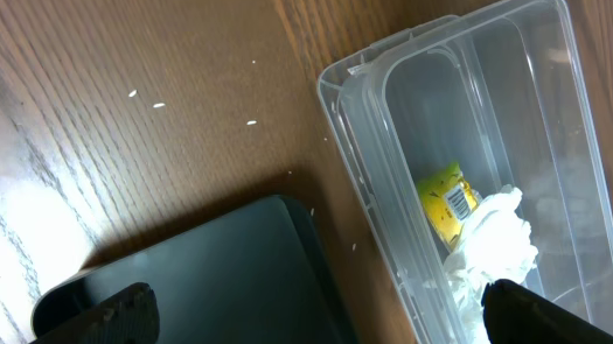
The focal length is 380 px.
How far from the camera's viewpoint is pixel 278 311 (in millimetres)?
320

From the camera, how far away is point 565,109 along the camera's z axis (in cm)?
29.0

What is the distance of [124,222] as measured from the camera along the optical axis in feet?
0.92

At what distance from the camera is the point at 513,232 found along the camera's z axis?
1.024ft

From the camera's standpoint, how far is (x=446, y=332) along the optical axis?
0.957 ft

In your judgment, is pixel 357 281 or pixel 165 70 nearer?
pixel 165 70

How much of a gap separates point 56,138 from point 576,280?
42.7 centimetres

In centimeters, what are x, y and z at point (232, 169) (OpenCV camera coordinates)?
(-5.6, -0.2, 29.4)

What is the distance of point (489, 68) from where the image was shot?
323mm

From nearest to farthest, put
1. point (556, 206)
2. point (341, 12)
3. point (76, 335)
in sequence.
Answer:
point (76, 335)
point (341, 12)
point (556, 206)

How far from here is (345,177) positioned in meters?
0.32

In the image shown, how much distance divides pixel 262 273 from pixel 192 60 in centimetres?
17.4

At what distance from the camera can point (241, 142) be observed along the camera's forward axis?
29.2 centimetres

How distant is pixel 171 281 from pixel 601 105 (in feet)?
1.45

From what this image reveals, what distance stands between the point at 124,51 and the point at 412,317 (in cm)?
32.8

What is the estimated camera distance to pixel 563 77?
0.28 meters

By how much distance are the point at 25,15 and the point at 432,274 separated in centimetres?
31.1

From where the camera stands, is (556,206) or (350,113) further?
(556,206)

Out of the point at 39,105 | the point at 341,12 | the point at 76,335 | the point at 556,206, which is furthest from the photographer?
the point at 556,206

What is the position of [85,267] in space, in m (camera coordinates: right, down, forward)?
(-0.161, 0.070, 0.281)

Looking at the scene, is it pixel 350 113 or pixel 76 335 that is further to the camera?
pixel 350 113

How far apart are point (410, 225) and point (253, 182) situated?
5.07 inches

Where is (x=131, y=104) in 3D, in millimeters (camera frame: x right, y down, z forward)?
(-123, -48, 269)
